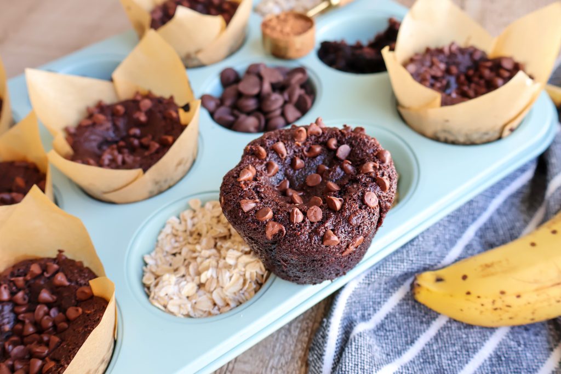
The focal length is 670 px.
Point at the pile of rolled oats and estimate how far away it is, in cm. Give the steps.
Pixel: (201, 264)
Endpoints: (144, 270), (259, 260)
Size in the image = sqrt((259 - 144)**2 + (270 - 260)**2) = 115 px
Physical size ~ 5.3 cm
Distance = focal length * physical size / size in the image = 670 * 5.3 / 115 = 30.9 cm
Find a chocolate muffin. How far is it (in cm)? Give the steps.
Pixel: (310, 199)
Endpoints: (233, 226), (395, 168)
Size in the image = sqrt((395 - 233)**2 + (226 - 168)**2) = 172 px
Physical size ~ 7.2 cm
Distance = focal length * physical size / size in the image = 670 * 7.2 / 172 = 28.0 cm
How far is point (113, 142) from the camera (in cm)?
35.4
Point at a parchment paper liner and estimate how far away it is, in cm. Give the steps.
Pixel: (126, 80)
Endpoints: (38, 114), (197, 122)
Size in the image = sqrt((197 - 38)**2 + (122 - 114)**2) = 159 px
Physical size ~ 8.5 cm
Distance = focal length * physical size / size in the image = 670 * 8.5 / 159 = 35.8 cm
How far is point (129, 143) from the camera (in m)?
0.350
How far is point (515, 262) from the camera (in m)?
0.302
